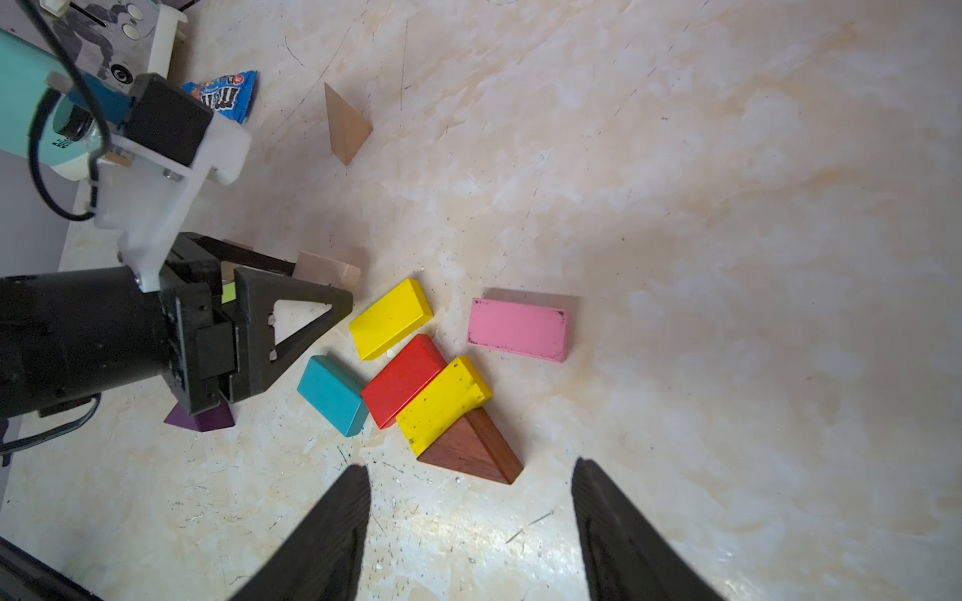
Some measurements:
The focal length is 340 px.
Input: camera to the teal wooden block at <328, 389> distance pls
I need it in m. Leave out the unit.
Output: 0.256
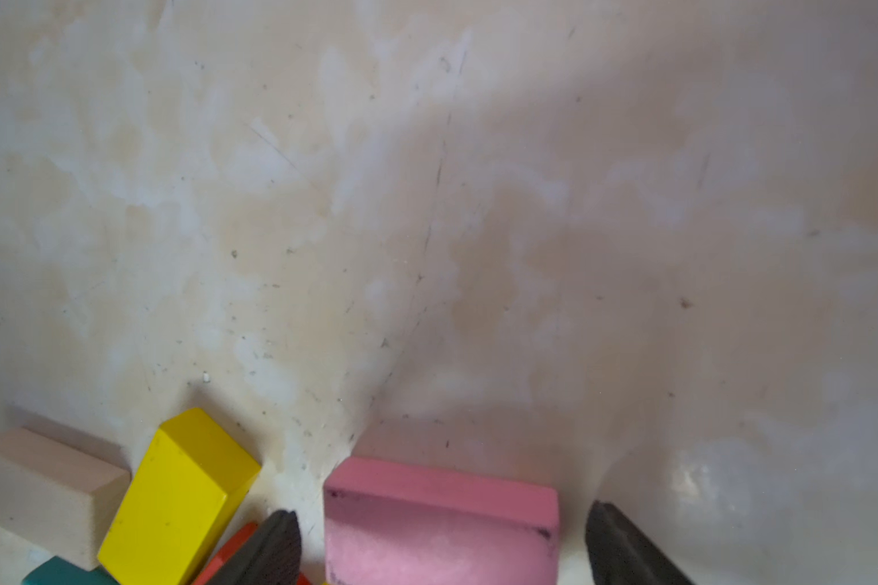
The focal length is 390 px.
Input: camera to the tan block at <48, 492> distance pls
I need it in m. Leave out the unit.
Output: 0.136
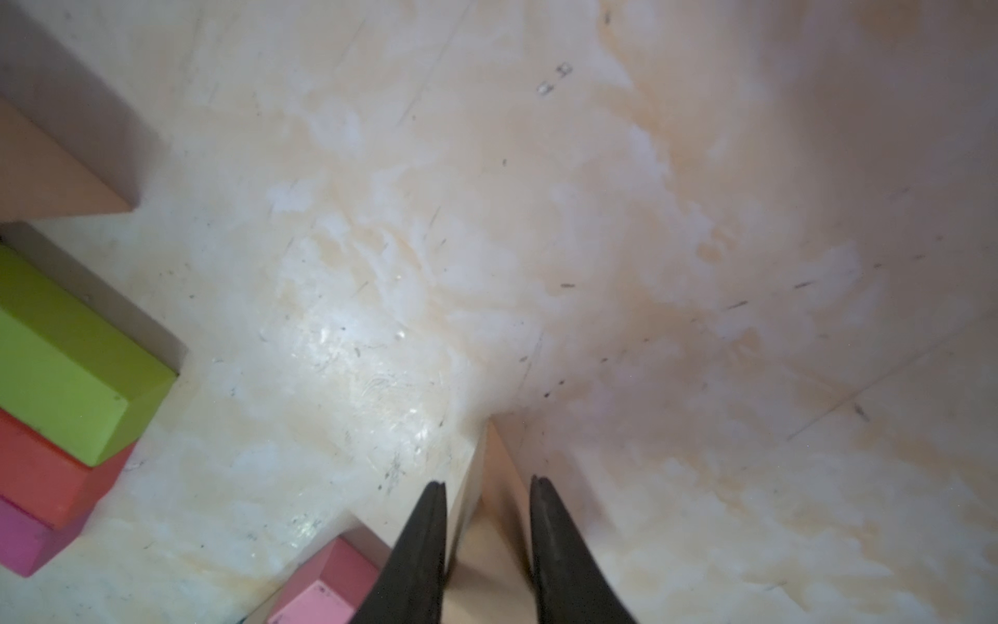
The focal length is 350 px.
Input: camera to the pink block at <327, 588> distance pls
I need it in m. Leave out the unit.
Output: 0.112
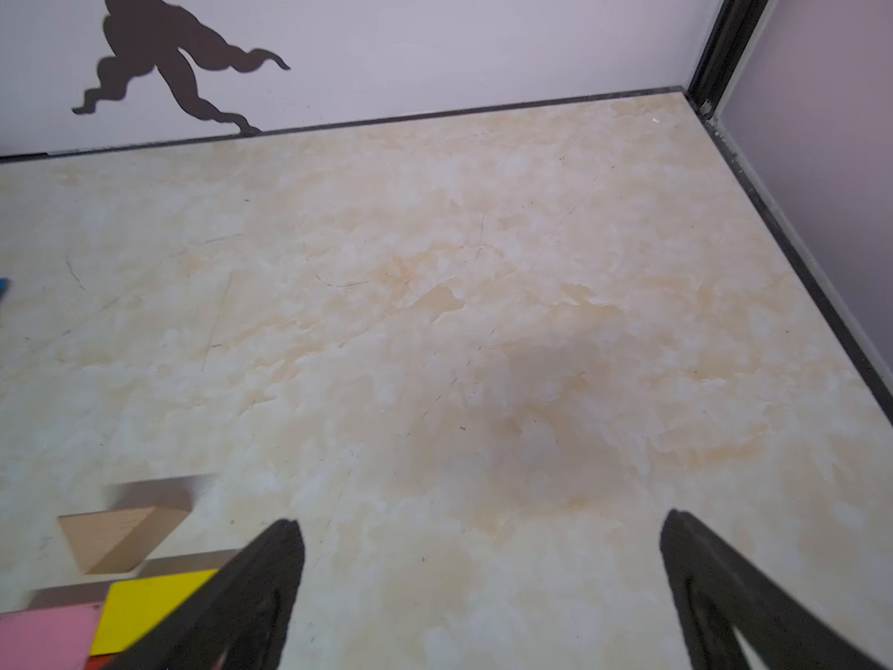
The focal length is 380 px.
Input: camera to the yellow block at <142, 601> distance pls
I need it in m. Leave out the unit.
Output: 0.207
